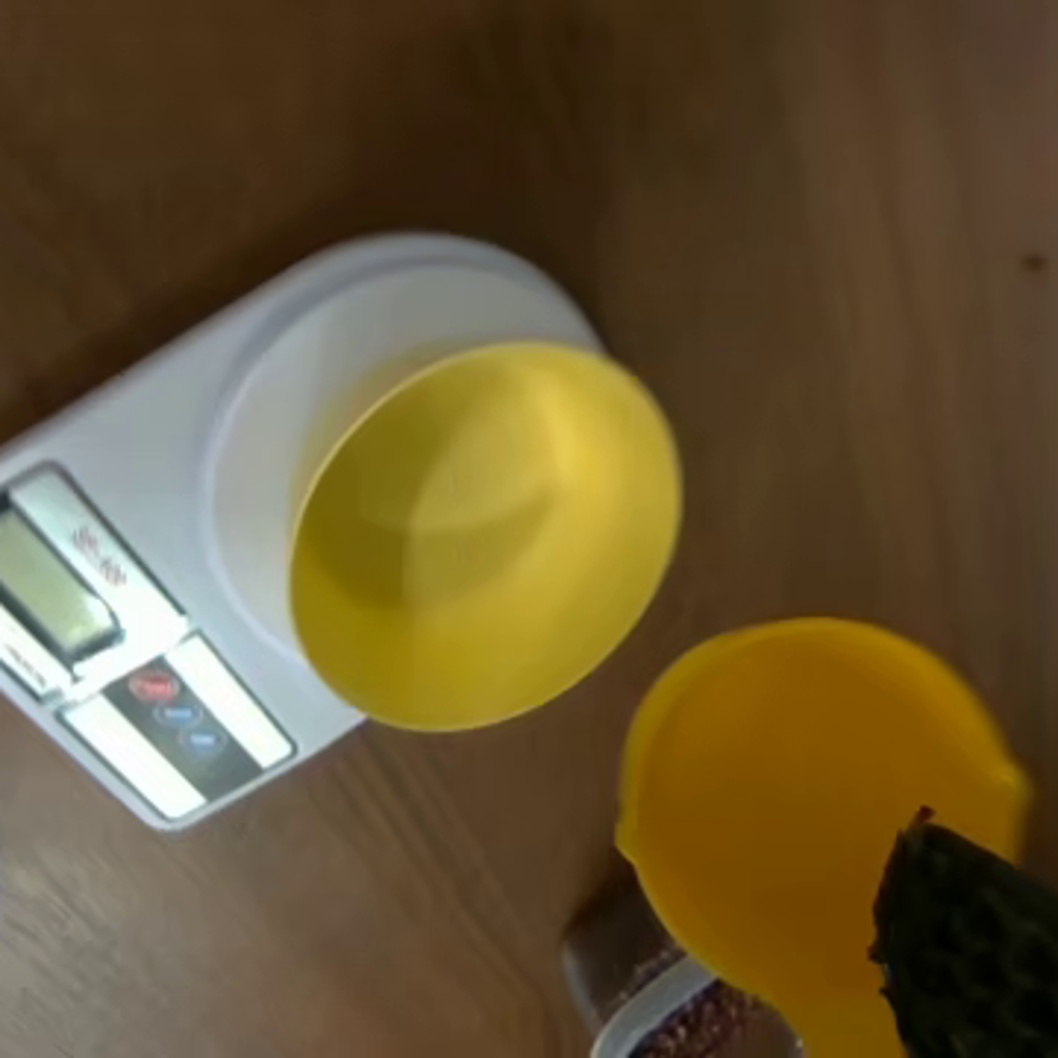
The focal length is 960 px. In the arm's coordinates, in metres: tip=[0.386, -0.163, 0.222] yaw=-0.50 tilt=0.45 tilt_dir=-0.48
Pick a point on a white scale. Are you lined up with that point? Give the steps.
White scale: pixel (86, 559)
Going straight down, the gripper lands at: (116, 335)
Error right in the image ~ -0.018 m
Error up in the image ~ -0.062 m
Image right, in the arm's axes = (cos(yaw), sin(yaw)) = (cos(-0.50), sin(-0.50)) = (0.878, -0.479)
Image up, in the arm's axes = (-sin(yaw), cos(yaw)) = (0.479, 0.878)
Move = error right * image right + error up * image up = -0.018 * (0.878, -0.479) + (-0.062) * (0.479, 0.878) = (-0.046, -0.046) m
Target = tip + move = (0.386, -0.163) + (-0.046, -0.046) = (0.340, -0.209) m
Distance to move = sqrt((-0.046)**2 + (-0.046)**2) = 0.065 m
Lined up (within 0.02 m)? 0.065 >= 0.02, so no
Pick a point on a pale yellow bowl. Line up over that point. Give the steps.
Pale yellow bowl: pixel (486, 530)
Going straight down, the gripper lands at: (116, 335)
Error right in the image ~ 0.103 m
Error up in the image ~ -0.064 m
Image right, in the arm's axes = (cos(yaw), sin(yaw)) = (cos(-0.50), sin(-0.50)) = (0.878, -0.479)
Image up, in the arm's axes = (-sin(yaw), cos(yaw)) = (0.479, 0.878)
Move = error right * image right + error up * image up = 0.103 * (0.878, -0.479) + (-0.064) * (0.479, 0.878) = (0.060, -0.106) m
Target = tip + move = (0.386, -0.163) + (0.060, -0.106) = (0.446, -0.269) m
Distance to move = sqrt(0.060**2 + (-0.106)**2) = 0.122 m
Already lined up (within 0.02 m)? 0.122 >= 0.02, so no
